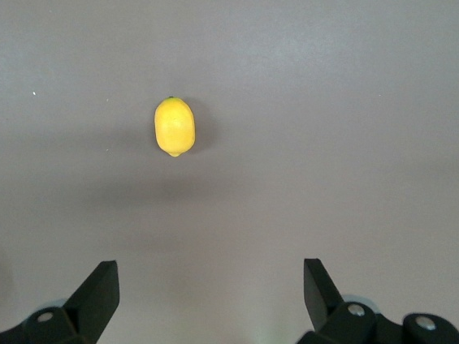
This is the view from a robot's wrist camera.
### Which ways, and how much each, should the gripper shift so its fingertips land on the lemon?
(1) left: 0.070 m / up: 0.062 m / forward: 0.308 m
(2) left: 0.070 m / down: 0.062 m / forward: 0.308 m
(3) right: 0.070 m / down: 0.062 m / forward: 0.308 m
(4) right: 0.070 m / up: 0.062 m / forward: 0.308 m
1

